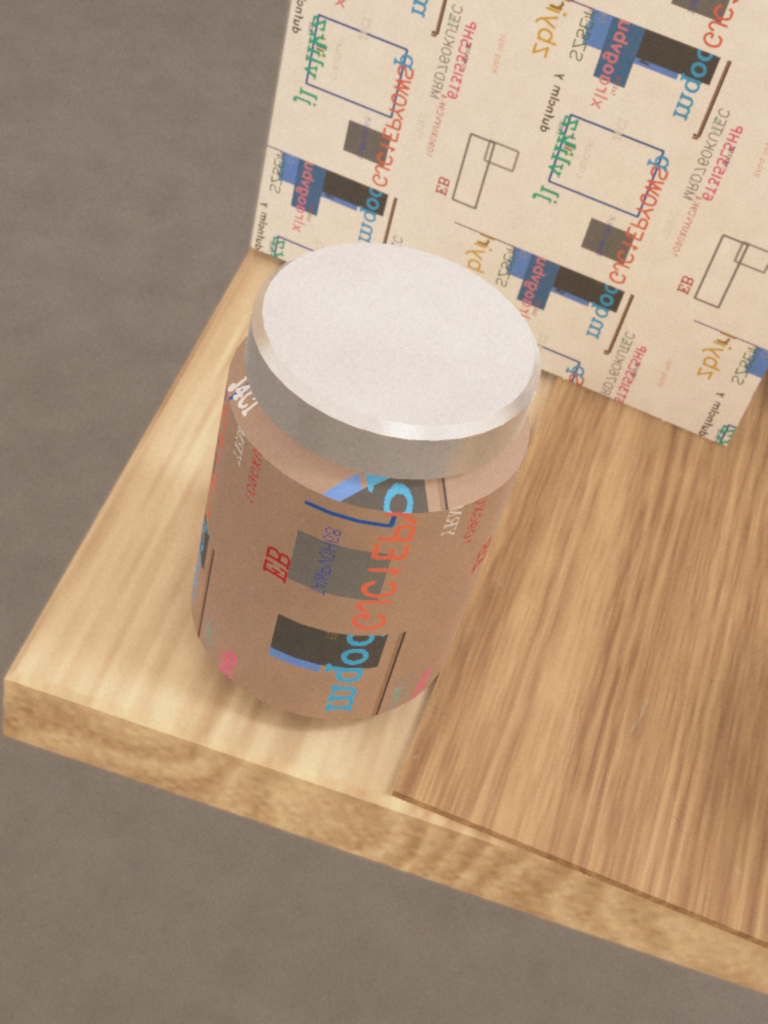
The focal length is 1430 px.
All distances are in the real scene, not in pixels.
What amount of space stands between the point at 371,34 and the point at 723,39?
0.10 meters

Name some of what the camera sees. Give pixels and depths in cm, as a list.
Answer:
- jar (359, 476): 28.7 cm

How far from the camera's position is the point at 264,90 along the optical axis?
2191mm

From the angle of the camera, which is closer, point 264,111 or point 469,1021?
point 469,1021

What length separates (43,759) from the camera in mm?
1324

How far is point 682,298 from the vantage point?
16.50 inches

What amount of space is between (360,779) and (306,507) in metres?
0.08

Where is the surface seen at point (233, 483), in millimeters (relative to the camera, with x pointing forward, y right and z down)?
(306, -32, -6)

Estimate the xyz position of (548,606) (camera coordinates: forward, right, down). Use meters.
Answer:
(0.386, 0.044, 0.025)

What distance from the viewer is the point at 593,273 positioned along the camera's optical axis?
1.394ft

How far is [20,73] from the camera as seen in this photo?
2087mm

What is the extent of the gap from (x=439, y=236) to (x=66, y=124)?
171.6 cm

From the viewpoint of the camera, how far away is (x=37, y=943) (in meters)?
1.20

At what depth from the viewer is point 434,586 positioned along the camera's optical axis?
311mm

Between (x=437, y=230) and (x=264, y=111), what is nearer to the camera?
(x=437, y=230)

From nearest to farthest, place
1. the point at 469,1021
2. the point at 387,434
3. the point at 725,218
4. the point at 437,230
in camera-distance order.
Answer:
1. the point at 387,434
2. the point at 725,218
3. the point at 437,230
4. the point at 469,1021

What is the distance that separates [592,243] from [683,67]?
60 millimetres

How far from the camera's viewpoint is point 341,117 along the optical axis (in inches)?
16.67
